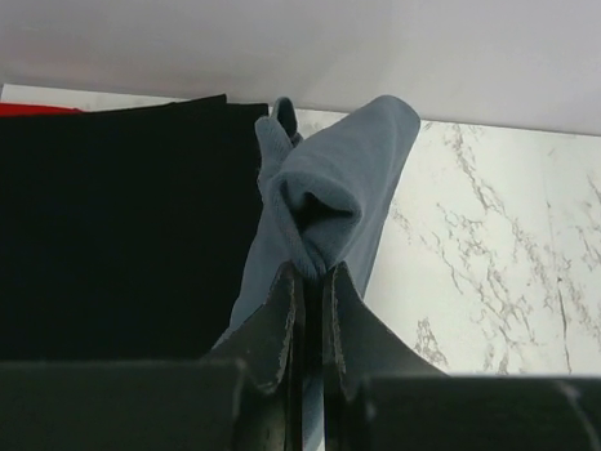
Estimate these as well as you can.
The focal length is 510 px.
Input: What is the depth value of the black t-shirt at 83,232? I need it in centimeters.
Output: Roughly 41.2 centimeters from the viewpoint.
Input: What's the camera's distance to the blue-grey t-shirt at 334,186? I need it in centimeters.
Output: Depth: 14.5 centimeters.
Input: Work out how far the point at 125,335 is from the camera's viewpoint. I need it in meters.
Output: Depth: 0.405 meters.
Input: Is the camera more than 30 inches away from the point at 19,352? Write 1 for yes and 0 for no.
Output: 0
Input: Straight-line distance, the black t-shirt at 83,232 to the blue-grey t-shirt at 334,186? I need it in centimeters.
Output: Best guess: 32.5 centimeters.
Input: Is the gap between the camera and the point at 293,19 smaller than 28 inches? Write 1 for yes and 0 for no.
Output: 1
